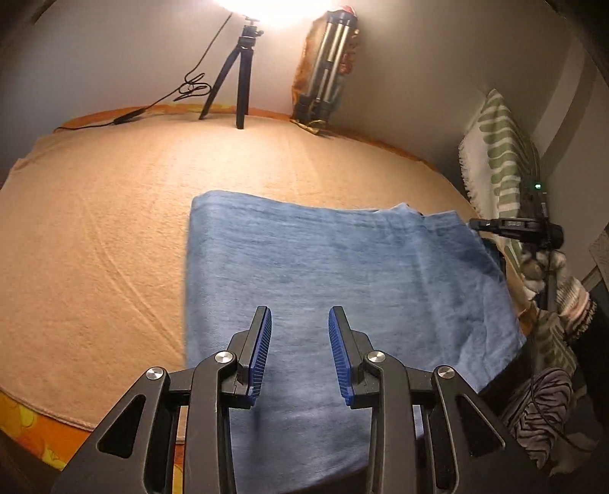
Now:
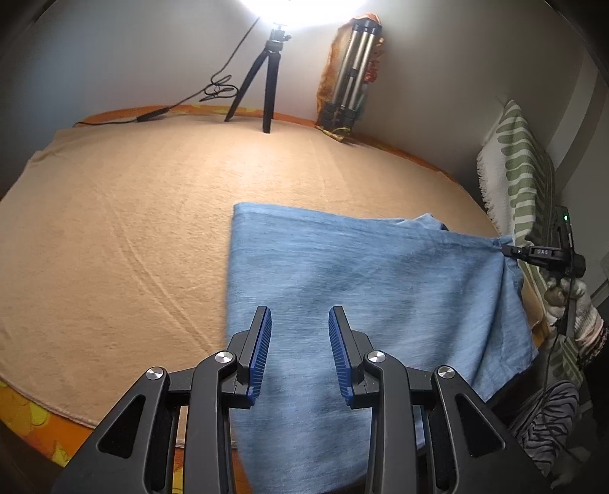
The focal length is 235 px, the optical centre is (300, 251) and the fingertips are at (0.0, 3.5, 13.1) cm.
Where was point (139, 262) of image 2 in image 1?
[111, 262]
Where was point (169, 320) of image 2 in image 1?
[139, 318]
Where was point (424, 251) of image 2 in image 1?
[401, 241]
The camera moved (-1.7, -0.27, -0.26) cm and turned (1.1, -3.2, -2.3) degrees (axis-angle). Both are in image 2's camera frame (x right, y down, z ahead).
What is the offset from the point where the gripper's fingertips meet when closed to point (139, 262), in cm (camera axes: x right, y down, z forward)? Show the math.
Match in image 1: (111, 262)
Lens distortion: too large to triangulate
Depth by eye ≈ 15.9 cm
Right of the camera ≈ -13.2 cm
Down from the camera ≈ 0.9 cm
Offset = (right, down, depth) - fingertips = (-13.2, 0.9, 15.9) - (0.0, 3.5, 13.1) = (-13.2, -2.6, 2.8) cm
Would closing now pinch that exact spot? no
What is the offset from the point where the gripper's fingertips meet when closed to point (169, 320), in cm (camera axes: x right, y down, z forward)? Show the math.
Match in image 1: (139, 318)
Lens distortion: too large to triangulate
Depth by eye ≈ 14.0 cm
Right of the camera ≈ -9.1 cm
Down from the camera ≈ 4.8 cm
Offset = (right, down, depth) - fingertips = (-9.1, 4.8, 14.0) - (0.0, 3.5, 13.1) = (-9.1, 1.3, 0.9) cm
Would closing now pinch that exact spot? no
